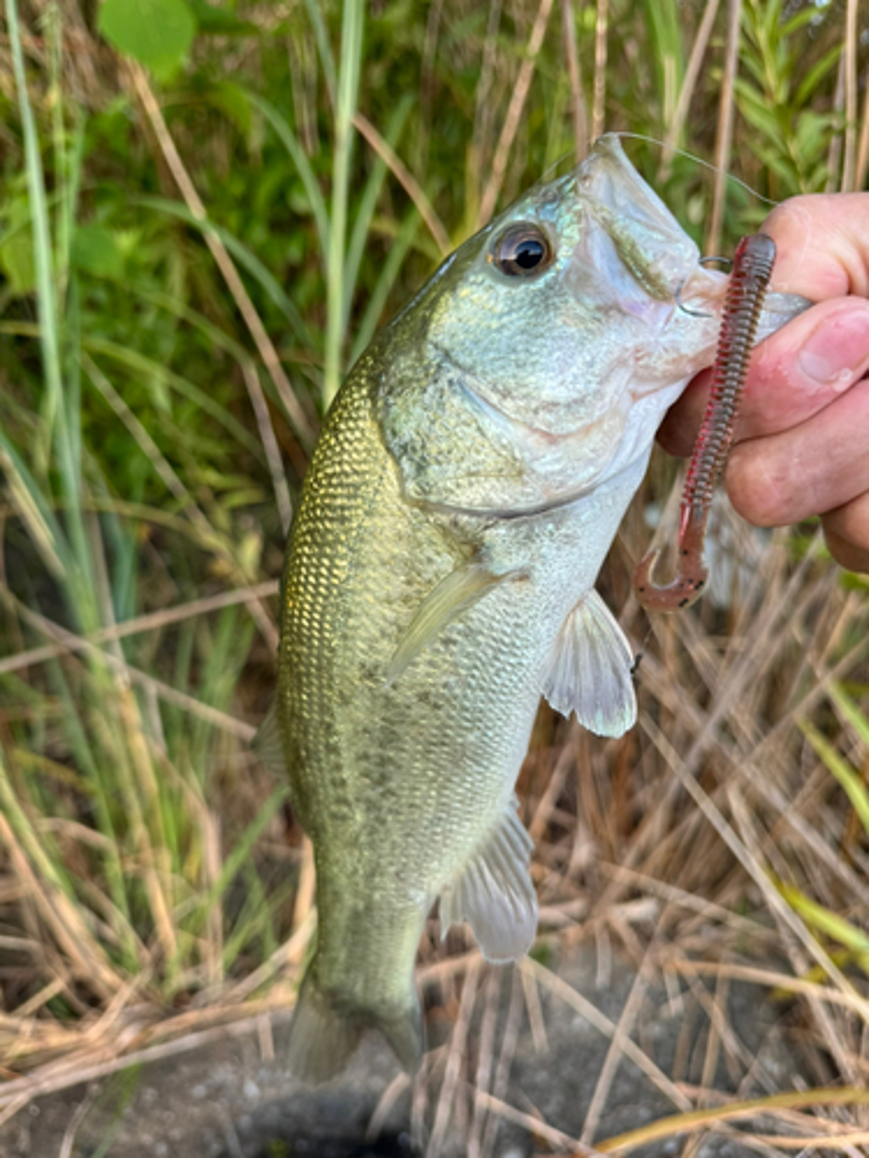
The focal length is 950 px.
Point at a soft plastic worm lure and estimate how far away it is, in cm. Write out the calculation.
Pixel: (712, 429)
Edges: (666, 610), (763, 235)
Apparent size = √((763 − 666)² + (610 − 235)²) = 387 px
Actual size ≈ 8.8 cm
Distance from the camera = focal length × actual size / apparent size = 950 × 8.8 / 387 = 21.6 cm
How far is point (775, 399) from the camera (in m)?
0.24
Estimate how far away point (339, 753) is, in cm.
27.7
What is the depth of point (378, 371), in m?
0.25
